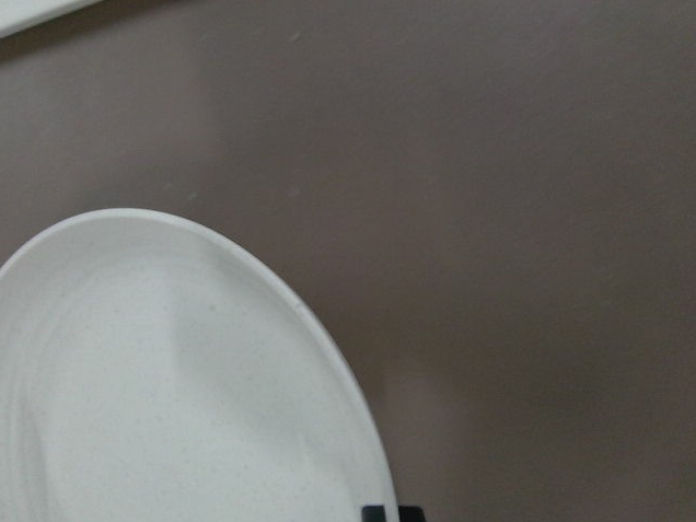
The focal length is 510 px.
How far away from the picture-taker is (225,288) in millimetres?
215

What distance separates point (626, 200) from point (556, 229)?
1.02 inches

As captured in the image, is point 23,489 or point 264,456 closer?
point 264,456

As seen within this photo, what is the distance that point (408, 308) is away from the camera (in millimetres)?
214

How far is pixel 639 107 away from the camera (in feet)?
0.596

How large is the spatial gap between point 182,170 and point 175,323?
0.078 metres

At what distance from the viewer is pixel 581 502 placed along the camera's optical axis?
0.647 ft

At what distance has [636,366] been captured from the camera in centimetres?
18.8

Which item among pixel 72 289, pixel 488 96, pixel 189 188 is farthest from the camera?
pixel 189 188

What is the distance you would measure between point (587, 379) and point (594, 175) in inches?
3.05

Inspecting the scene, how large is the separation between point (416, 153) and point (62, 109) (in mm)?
189

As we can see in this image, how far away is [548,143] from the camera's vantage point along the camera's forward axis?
192 millimetres

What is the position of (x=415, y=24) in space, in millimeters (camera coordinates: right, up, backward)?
(27, 96, -204)

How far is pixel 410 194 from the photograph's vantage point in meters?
0.210

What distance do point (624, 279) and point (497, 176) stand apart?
0.198ft

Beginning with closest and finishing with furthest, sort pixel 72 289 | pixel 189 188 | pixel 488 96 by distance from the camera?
pixel 488 96 → pixel 72 289 → pixel 189 188

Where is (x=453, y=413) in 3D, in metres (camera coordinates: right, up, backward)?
(0.044, -0.063, -0.211)

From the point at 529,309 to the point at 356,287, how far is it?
0.234 ft

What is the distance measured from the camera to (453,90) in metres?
0.202

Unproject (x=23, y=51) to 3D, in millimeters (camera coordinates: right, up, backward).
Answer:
(-174, 112, -269)

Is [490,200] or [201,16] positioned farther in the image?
[201,16]

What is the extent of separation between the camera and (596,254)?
19.0 cm
